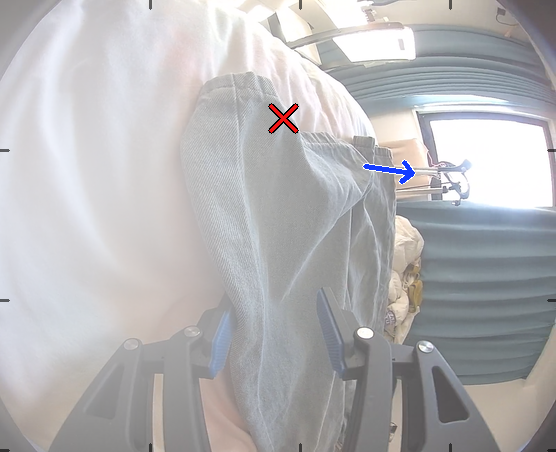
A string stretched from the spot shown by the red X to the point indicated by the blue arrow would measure 124.8cm.
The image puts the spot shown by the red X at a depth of 9.8cm.
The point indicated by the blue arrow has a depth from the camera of 102.1cm.
